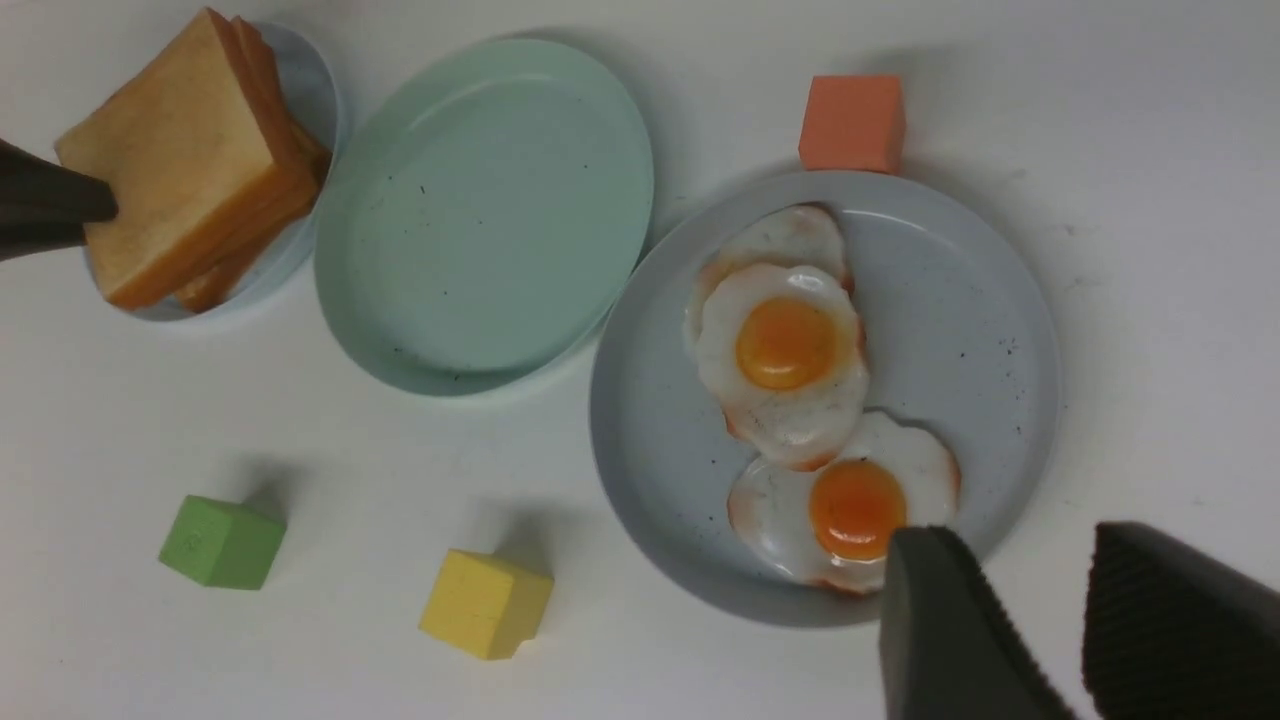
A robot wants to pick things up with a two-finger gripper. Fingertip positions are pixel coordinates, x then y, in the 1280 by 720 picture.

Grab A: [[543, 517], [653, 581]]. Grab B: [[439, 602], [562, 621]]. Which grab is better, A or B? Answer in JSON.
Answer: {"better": "B", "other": "misses"}

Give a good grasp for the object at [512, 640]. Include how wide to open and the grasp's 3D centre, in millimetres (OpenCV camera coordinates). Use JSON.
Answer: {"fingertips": [[427, 579], [572, 652]], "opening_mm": 79, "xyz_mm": [-71, 103, 394]}

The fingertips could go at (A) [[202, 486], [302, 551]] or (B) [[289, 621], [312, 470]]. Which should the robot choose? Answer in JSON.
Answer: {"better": "A", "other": "misses"}

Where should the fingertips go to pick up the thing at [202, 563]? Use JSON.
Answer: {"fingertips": [[223, 618], [246, 472]]}

